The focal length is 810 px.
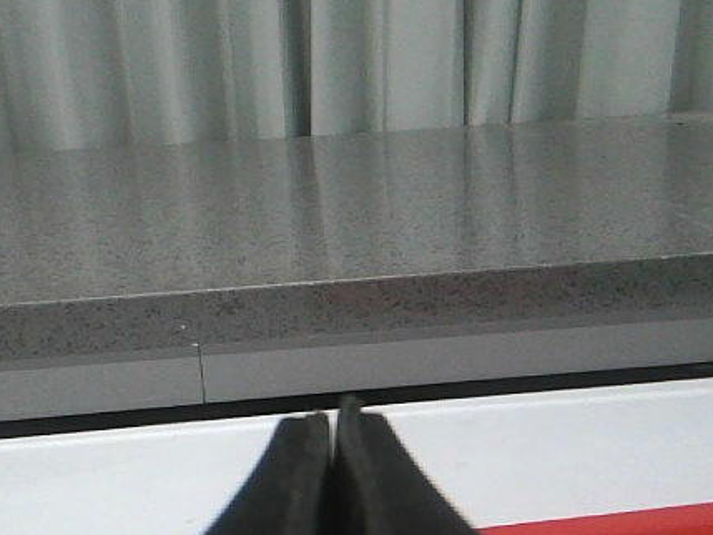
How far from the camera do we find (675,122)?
3.575 ft

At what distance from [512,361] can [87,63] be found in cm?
71.0

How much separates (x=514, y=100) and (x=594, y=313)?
577 millimetres

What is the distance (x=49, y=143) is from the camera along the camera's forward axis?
3.515 ft

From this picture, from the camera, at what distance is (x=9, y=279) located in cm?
57.8

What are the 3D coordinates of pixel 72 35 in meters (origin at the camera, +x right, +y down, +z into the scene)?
(-0.352, -0.287, 1.007)

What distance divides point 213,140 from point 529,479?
73.6cm

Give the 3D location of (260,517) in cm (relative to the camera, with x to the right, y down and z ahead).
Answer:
(-1.1, 2.7, 8.8)

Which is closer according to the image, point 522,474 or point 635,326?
point 522,474

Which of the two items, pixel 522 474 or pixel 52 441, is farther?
pixel 52 441

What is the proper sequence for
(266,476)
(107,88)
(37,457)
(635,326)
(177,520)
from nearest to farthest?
1. (266,476)
2. (177,520)
3. (37,457)
4. (635,326)
5. (107,88)

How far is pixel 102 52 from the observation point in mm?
1039

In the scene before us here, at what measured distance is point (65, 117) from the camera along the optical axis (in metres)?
1.040

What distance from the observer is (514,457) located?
1.678ft

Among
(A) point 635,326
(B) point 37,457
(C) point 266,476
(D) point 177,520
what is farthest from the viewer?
(A) point 635,326

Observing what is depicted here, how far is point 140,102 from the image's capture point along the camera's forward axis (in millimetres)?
1065

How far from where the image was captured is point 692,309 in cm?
58.3

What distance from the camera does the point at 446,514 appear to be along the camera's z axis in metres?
0.089

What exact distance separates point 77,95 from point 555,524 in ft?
2.802

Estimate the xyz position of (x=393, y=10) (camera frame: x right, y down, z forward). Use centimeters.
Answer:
(4.5, -31.8, 101.8)

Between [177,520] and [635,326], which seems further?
[635,326]

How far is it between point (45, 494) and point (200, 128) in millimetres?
663

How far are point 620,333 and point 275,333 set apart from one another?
0.812 feet
